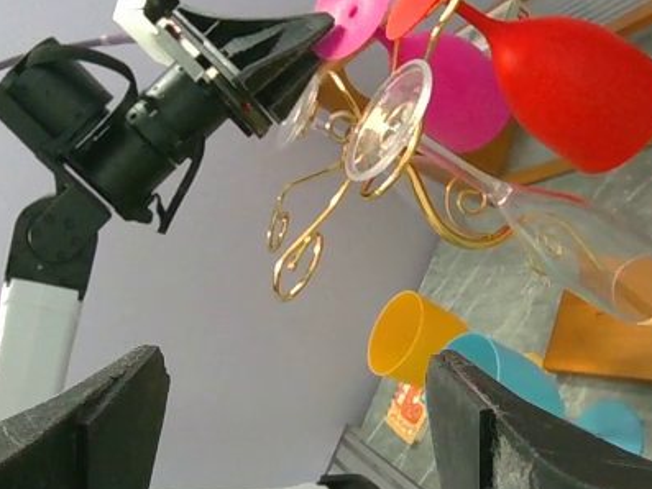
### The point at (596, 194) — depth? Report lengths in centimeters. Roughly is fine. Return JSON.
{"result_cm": 69}

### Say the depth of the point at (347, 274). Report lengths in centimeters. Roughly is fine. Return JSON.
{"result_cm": 91}

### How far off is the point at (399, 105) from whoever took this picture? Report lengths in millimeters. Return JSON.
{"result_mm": 335}

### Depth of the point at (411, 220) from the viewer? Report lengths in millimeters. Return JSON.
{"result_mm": 936}

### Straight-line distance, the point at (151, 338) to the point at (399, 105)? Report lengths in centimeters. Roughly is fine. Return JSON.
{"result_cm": 58}

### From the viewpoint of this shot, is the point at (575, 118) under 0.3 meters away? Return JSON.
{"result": false}

